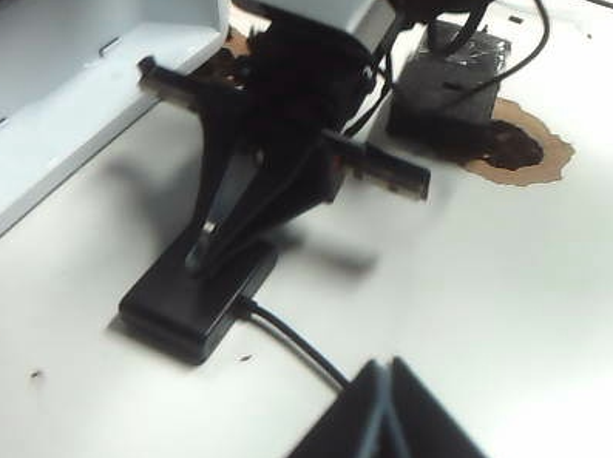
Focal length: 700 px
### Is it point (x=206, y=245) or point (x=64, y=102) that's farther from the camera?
Looks like point (x=64, y=102).

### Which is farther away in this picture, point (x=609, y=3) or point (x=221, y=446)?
The more distant is point (x=609, y=3).

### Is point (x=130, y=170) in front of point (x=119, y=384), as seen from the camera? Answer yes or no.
No.

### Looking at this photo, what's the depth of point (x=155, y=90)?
Its depth is about 15.8 in.

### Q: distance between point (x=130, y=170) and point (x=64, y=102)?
roughly 2.4 in

